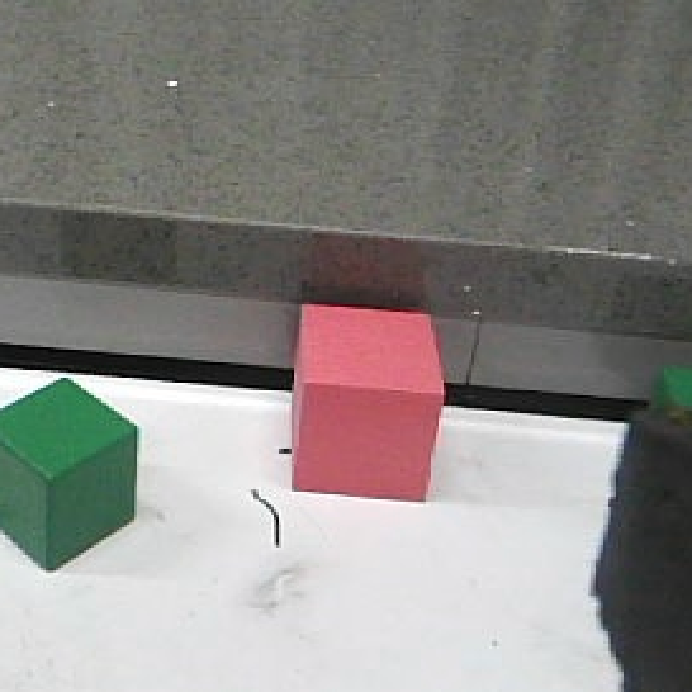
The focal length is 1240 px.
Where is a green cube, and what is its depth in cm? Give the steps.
Position in the image: (57, 452)
Endpoints: (15, 401), (102, 538)
Apparent span = sqrt((102 - 15)**2 + (538 - 401)**2) = 162 px
Real span ~ 6.7 cm
Distance = focal length * real span / apparent span = 1240 * 6.7 / 162 = 51.3 cm
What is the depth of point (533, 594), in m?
0.506
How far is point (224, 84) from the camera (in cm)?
71.0
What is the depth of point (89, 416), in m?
0.513
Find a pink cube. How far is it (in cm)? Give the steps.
Position in the image: (366, 406)
Endpoints: (359, 495), (374, 311)
Apparent span = sqrt((374 - 359)**2 + (495 - 311)**2) = 185 px
Real span ~ 8.2 cm
Distance = focal length * real span / apparent span = 1240 * 8.2 / 185 = 55.0 cm
